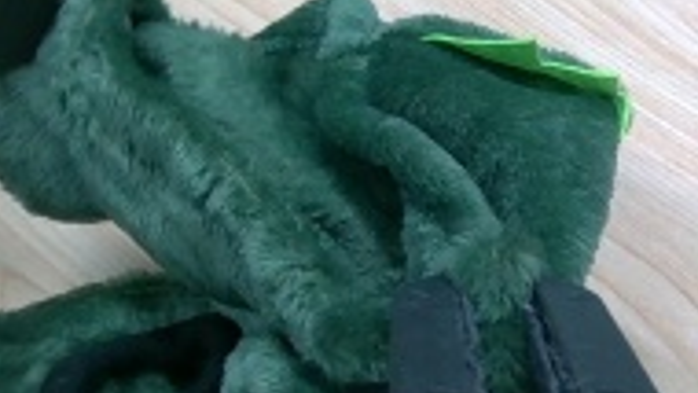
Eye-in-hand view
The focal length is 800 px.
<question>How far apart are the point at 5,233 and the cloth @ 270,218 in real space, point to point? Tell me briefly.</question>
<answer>Somewhere around 6.7 in.</answer>
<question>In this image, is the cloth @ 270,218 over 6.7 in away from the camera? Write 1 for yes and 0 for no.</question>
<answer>0</answer>
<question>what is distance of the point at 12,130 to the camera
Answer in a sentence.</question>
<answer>It's 6.8 in away.</answer>
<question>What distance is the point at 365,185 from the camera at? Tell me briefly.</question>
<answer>Close to 5.2 in.</answer>
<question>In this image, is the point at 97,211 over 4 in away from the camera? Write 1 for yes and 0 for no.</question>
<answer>1</answer>
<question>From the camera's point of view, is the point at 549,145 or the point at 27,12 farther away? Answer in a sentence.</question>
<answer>I'd go with the point at 27,12.</answer>
